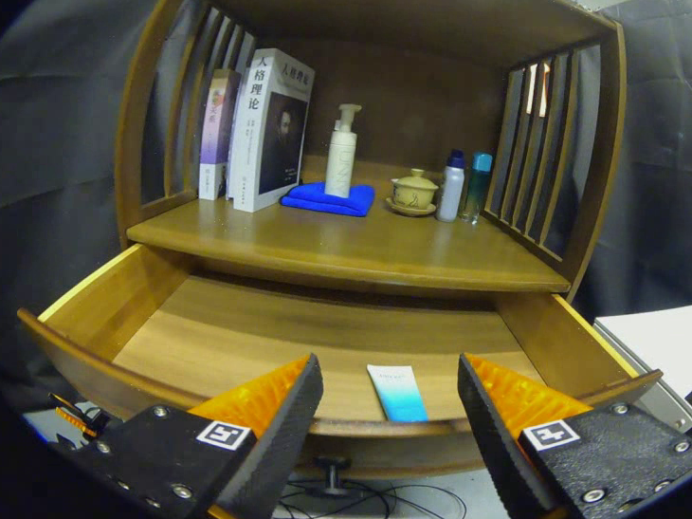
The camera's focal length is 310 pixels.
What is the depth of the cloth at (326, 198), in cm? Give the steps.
True span ≈ 14.6 cm
Edges: (285, 196), (373, 201)
Apparent span = √((373 − 285)² + (201 − 196)²) = 88 px
Distance = focal length × true span ÷ apparent span = 310 × 14.6 ÷ 88 = 51.4 cm
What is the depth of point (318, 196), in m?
0.469
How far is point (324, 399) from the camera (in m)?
0.244
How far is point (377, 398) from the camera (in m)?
0.256
